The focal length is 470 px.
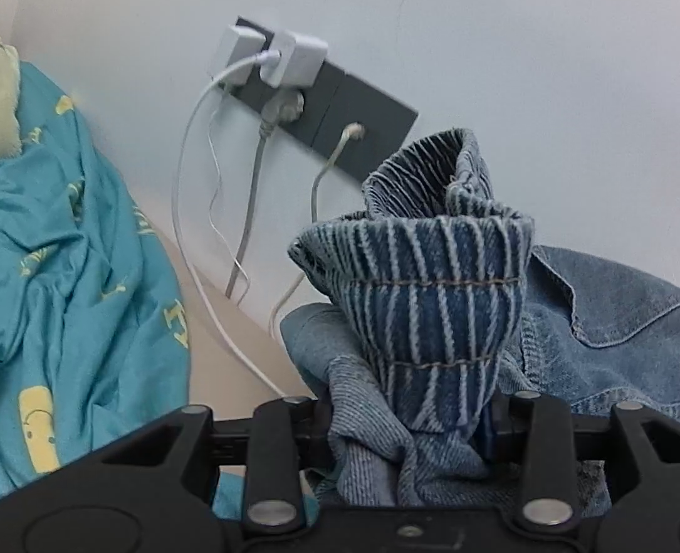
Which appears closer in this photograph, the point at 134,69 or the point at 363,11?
the point at 363,11

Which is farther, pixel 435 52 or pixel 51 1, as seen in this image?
pixel 51 1

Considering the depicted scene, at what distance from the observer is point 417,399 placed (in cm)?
10.3

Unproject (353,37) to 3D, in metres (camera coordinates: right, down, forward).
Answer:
(0.006, -0.214, 0.382)

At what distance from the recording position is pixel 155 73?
1.769 ft

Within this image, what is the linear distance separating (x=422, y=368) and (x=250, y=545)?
5.8 centimetres

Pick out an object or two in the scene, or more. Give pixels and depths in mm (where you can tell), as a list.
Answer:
- grey wall socket [326, 100]: 409 mm
- denim jacket [652, 331]

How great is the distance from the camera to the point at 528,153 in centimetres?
32.8

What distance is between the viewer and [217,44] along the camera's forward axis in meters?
0.47

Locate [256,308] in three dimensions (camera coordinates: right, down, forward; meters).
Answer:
(-0.094, 0.036, 0.521)

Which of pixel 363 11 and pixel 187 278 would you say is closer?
pixel 363 11

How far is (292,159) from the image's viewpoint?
0.45 meters

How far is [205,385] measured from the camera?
0.37 meters

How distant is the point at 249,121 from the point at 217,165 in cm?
6.8

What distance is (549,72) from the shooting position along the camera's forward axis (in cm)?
30.1

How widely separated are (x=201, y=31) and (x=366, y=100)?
0.822 feet

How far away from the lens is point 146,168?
58.5 centimetres

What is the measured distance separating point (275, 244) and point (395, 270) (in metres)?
0.40
